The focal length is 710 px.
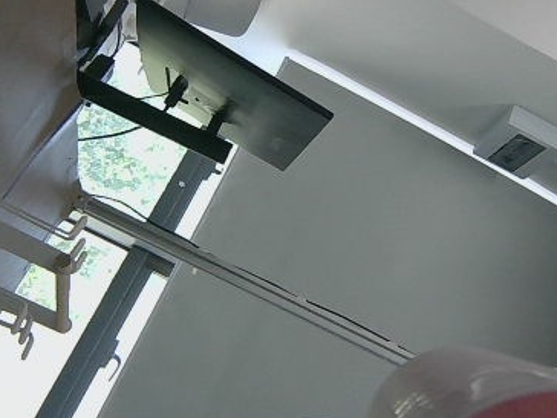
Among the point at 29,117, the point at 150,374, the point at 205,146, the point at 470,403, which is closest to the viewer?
the point at 470,403

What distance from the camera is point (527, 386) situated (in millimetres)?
215

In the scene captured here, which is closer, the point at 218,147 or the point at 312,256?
the point at 218,147

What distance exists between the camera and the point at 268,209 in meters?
2.71

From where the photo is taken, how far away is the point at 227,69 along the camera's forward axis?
1016 millimetres

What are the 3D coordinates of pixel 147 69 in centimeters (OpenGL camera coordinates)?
(-22.9, 24.5, -125.0)

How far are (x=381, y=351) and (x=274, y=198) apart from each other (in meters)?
1.36

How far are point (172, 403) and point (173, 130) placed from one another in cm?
149.6

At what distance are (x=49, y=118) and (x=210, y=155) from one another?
31.3 cm

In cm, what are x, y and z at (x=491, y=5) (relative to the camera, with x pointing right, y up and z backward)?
(70.6, 67.4, -228.2)

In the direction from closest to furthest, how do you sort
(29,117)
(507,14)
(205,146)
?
1. (29,117)
2. (205,146)
3. (507,14)

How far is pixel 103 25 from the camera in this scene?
3.920 feet

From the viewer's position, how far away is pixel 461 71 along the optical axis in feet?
8.33

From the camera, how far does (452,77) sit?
2.59m

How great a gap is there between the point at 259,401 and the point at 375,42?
1.36 metres

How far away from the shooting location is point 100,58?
142.7cm

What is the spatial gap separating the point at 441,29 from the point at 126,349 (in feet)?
5.30

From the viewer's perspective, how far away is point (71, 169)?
1254 millimetres

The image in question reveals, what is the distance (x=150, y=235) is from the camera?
139.5 cm

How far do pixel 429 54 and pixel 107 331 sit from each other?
61.11 inches

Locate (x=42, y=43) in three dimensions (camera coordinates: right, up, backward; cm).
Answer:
(-27.0, 18.9, -82.0)

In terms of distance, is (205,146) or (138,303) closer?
(205,146)

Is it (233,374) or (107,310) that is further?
(107,310)
